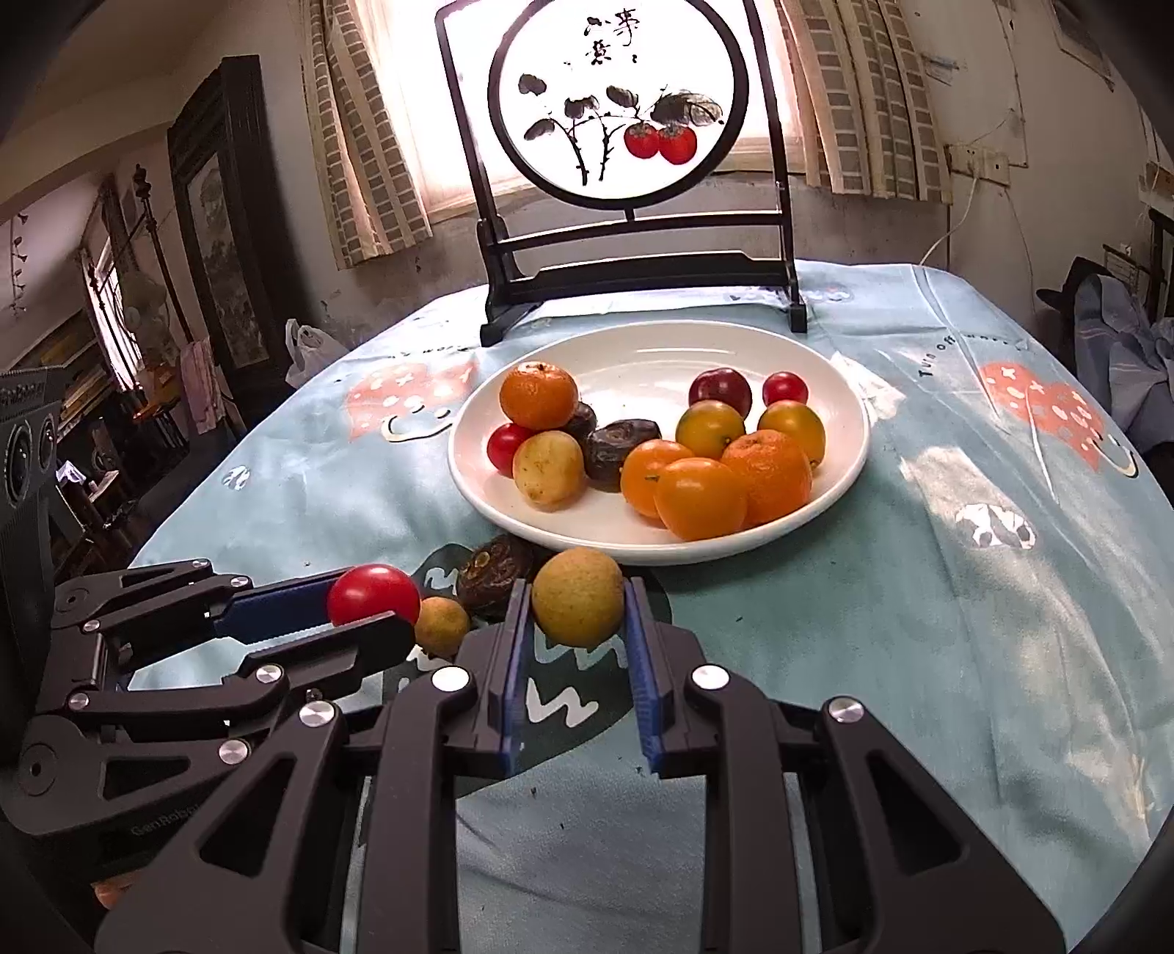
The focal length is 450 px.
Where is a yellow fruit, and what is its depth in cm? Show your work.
Pixel: (578, 606)
Edges: (577, 648), (579, 547)
Size in the image = √((579 − 577)² + (648 − 547)²) = 101 px
Physical size ≈ 2.6 cm
Depth = focal length × physical size / size in the image = 450 × 2.6 / 101 = 11.6 cm
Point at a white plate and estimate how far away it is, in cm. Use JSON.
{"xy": [844, 470], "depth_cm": 18.9}
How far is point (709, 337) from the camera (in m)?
0.344
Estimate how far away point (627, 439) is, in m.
0.240
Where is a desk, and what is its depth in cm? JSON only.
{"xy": [918, 624], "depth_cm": 14.4}
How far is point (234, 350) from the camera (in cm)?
138.1
